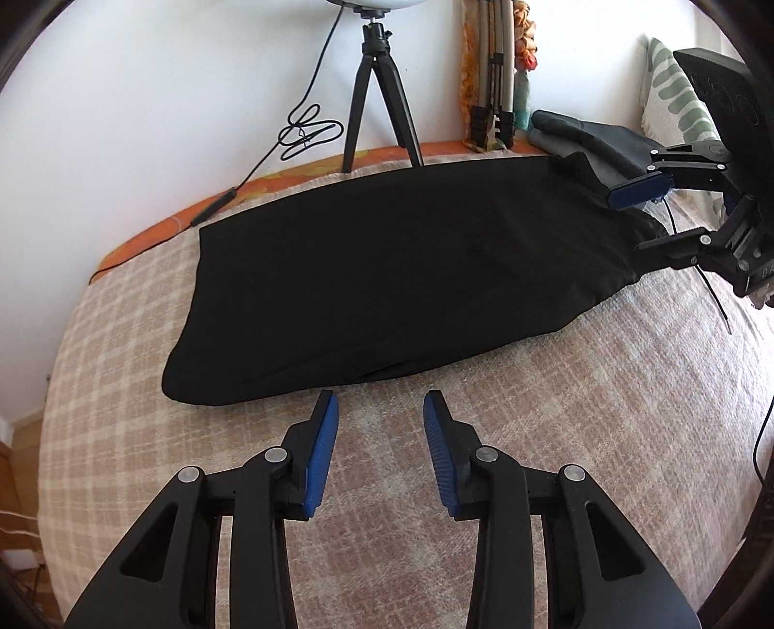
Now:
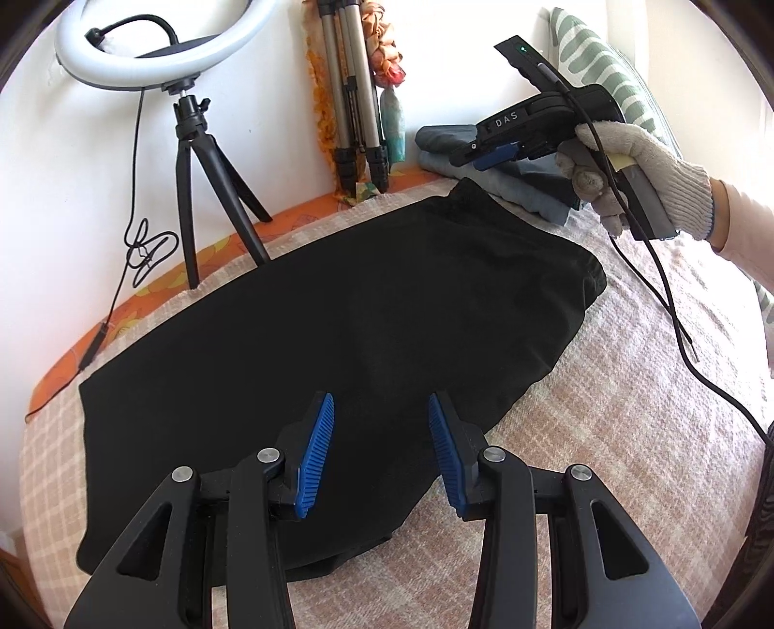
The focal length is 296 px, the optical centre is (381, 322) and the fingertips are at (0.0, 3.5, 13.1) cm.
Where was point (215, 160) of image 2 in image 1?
[396, 78]
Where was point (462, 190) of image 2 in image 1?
[574, 159]
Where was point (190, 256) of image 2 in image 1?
[351, 146]
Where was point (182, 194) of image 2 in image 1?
[357, 97]
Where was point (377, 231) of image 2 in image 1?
[507, 169]
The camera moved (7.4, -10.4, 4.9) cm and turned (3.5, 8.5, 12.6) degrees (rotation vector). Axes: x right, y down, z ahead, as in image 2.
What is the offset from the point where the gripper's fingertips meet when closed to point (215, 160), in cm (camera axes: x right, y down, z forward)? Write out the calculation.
Match in image 1: (396, 78)
Lens distortion: too large to triangulate
Depth by eye: about 21.4 cm
Right of the camera: about -15.5 cm
Down from the camera: about -15.0 cm
Offset = (right, down, depth) - fingertips = (-15.5, -15.0, 21.4) - (0.0, 3.5, 13.1) = (-15.5, -18.5, 8.3) cm
Between the fingers? no
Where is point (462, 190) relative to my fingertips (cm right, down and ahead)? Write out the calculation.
Match in image 1: (574, 159)
Lens distortion: too large to triangulate
Depth by eye: about 28.8 cm
Right of the camera: about 8.7 cm
Down from the camera: about -14.1 cm
Offset = (right, down, depth) - fingertips = (8.7, -14.1, 28.8) - (0.0, 3.5, 13.1) = (8.7, -17.6, 15.7) cm
Between the fingers? no
